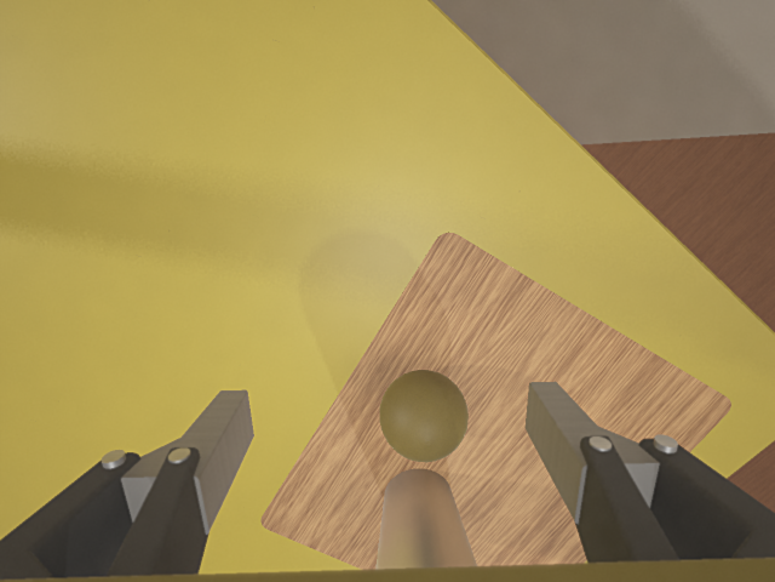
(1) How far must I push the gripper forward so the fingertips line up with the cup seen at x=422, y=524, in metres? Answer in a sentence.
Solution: The forward distance from the fingertips along the gripper's pointing direction to the cup seen at x=422, y=524 is 0.090 m.
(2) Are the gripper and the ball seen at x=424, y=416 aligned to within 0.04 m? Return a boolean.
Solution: false
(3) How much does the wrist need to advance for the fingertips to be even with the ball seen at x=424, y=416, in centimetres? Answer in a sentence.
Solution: The fingertips would draw level with the ball seen at x=424, y=416 after a forward move of 9.4 cm.
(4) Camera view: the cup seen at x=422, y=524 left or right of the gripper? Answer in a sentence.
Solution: Relative to my fingers, the cup seen at x=422, y=524 is on my right.
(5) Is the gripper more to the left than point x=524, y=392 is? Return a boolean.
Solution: true
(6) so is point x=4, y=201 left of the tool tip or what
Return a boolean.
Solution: true
